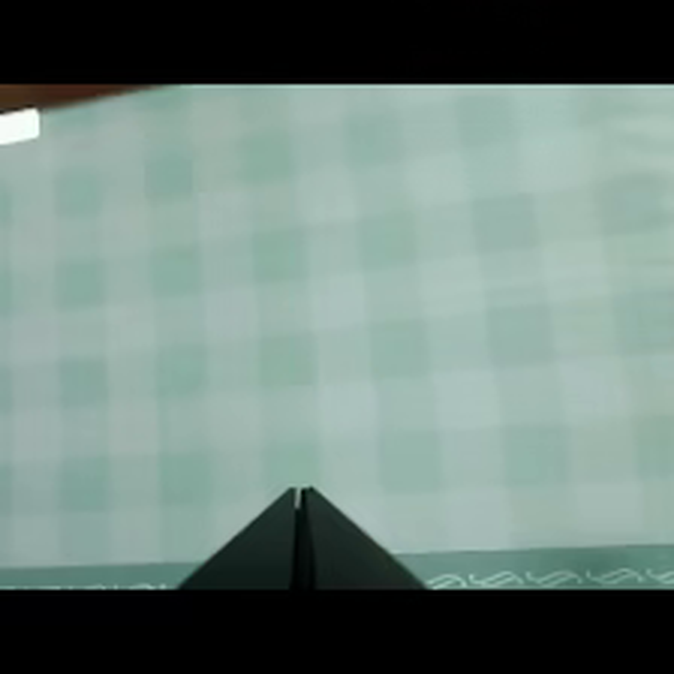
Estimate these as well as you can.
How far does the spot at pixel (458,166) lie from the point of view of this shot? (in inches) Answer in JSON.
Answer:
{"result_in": 19.3}
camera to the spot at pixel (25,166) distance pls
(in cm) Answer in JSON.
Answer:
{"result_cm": 57.0}
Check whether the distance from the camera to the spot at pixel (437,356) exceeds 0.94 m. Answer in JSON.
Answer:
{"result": false}
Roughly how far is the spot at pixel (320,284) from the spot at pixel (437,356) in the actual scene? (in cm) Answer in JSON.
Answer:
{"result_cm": 10.0}
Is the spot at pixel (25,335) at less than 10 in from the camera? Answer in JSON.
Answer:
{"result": false}
